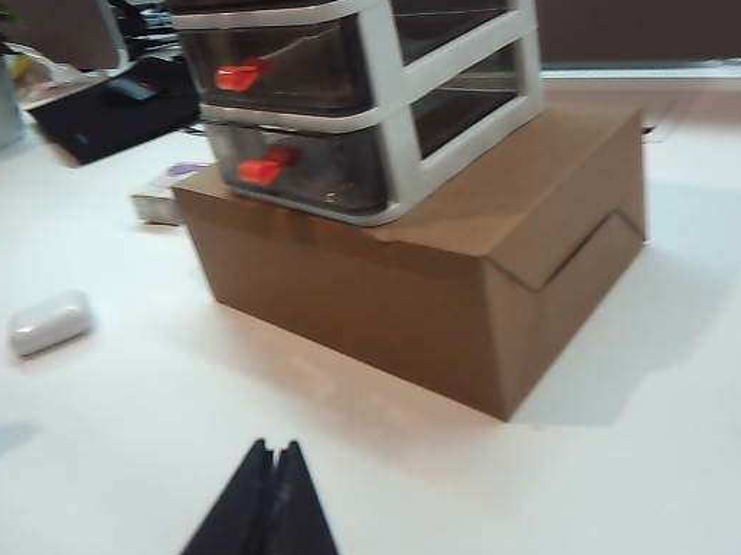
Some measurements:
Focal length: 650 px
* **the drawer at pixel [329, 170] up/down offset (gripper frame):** 69 mm down
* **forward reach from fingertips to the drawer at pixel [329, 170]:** 223 mm
